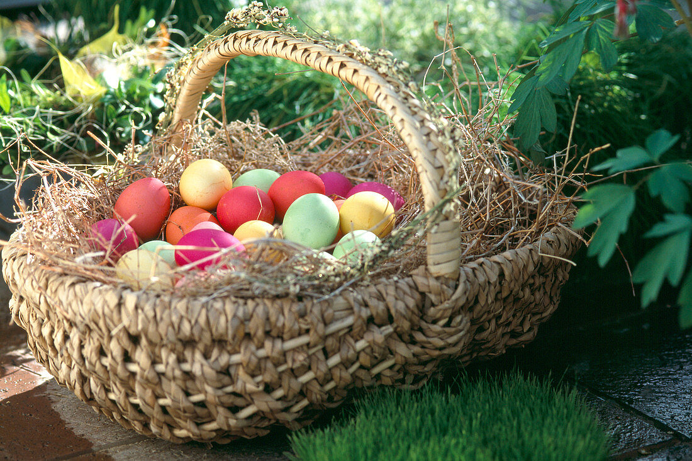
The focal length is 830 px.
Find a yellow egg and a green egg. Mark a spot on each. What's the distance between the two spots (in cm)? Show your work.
Yellow egg: pixel (144, 269), depth: about 66.3 cm
Green egg: pixel (311, 221), depth: about 72.3 cm
Offset in the image plane: about 13.7 cm
Depth offset = 72.3 - 66.3 = 6.0 cm
Distance = sqrt(offset in the image plane^2 + depth offset^2) = sqrt(13.7^2 + 6.0^2) = 15.0 cm
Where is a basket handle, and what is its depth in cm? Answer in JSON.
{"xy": [375, 92], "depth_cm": 62.0}
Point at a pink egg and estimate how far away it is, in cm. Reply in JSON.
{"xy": [205, 247], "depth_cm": 67.0}
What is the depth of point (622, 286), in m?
0.955
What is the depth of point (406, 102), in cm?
62.1
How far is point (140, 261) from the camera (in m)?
0.665
